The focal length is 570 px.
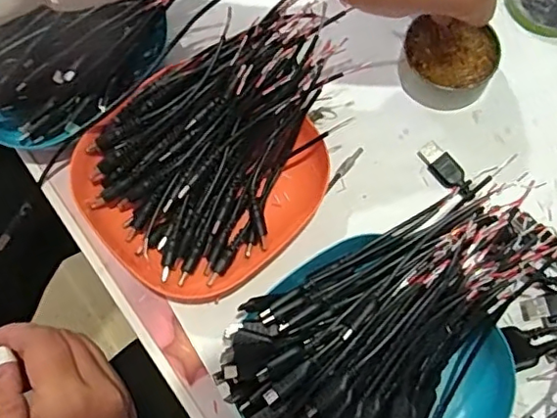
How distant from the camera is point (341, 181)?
377 mm

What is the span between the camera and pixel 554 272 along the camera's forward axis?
342mm

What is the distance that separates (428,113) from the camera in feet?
1.284

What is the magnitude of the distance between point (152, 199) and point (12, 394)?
132 millimetres

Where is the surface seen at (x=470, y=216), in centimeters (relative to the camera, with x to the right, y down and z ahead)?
(10.6, 0.4, 31.2)

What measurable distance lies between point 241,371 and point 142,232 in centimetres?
11.3

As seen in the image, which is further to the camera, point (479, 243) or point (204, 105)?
point (204, 105)

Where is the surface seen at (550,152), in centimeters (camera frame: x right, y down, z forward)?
(18.3, -3.8, 37.6)

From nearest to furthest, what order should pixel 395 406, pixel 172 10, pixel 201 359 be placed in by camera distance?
pixel 395 406
pixel 201 359
pixel 172 10

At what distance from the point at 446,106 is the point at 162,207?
0.203m

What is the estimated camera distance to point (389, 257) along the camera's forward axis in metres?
0.320

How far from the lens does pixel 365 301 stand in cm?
31.1

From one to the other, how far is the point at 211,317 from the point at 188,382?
40 mm

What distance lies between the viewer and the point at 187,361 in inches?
13.70

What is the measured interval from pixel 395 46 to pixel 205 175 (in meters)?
0.168

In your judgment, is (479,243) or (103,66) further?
(103,66)

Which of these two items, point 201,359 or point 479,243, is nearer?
point 479,243

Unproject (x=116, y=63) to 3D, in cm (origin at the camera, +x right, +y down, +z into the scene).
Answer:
(-10.8, -9.7, 39.0)

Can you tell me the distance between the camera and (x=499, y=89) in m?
0.389

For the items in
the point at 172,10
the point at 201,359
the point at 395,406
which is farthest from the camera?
the point at 172,10

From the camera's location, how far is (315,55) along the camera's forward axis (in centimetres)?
34.8

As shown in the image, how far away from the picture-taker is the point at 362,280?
0.318 meters

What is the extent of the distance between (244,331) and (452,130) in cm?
19.8
